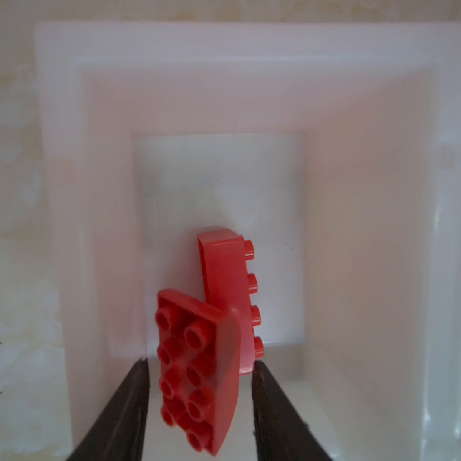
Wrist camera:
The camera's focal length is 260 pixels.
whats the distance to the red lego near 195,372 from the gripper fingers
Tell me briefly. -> The separation between the fingertips and the red lego near 195,372 measures 0.9 cm.
